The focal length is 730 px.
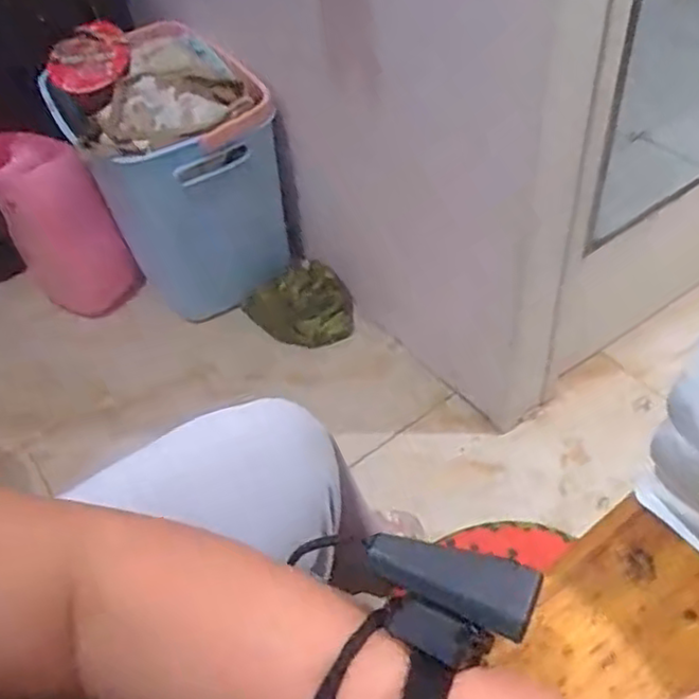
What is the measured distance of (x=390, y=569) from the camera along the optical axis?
0.30 m

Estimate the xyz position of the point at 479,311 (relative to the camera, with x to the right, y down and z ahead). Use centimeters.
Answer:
(24.4, -7.1, 138.2)

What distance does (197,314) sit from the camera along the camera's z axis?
1.30 m

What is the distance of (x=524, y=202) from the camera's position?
1.27 metres

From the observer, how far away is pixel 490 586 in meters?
0.29

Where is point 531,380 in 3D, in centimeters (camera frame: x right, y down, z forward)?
(25.5, 4.4, 103.1)

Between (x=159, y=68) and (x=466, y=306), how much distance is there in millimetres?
673

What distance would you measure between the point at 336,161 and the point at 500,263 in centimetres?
39.1

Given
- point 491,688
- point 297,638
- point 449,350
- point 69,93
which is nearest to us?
point 491,688

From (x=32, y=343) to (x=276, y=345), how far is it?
0.42 metres

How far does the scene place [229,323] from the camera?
3.912ft

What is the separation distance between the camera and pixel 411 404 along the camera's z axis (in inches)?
43.78

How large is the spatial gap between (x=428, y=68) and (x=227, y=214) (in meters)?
0.37

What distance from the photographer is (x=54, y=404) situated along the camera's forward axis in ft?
3.72

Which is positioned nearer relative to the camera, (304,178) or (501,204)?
(304,178)

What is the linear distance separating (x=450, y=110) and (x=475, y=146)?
9.9 centimetres

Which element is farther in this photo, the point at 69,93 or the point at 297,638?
the point at 69,93

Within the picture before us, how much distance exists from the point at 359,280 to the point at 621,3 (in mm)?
711

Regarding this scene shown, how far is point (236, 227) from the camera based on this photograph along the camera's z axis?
1162mm

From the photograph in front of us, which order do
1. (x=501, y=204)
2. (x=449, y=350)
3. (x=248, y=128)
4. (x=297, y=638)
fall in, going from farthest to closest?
(x=449, y=350) → (x=501, y=204) → (x=248, y=128) → (x=297, y=638)

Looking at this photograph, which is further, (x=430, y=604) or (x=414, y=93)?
(x=414, y=93)

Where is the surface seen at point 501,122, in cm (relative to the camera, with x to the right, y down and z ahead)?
(23.3, -34.9, 112.7)

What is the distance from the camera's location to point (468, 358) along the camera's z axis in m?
1.43
